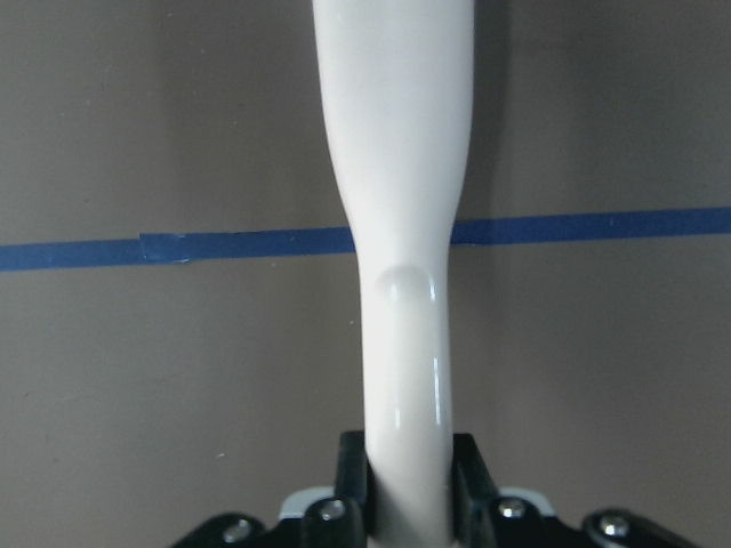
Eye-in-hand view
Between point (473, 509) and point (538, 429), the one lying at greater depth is point (538, 429).
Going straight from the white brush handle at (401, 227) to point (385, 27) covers 4.5 centimetres.
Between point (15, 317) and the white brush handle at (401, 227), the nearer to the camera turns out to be the white brush handle at (401, 227).
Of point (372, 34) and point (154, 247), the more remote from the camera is point (154, 247).
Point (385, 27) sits 11.8 centimetres from the camera.
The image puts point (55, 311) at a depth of 20.1 centimetres.
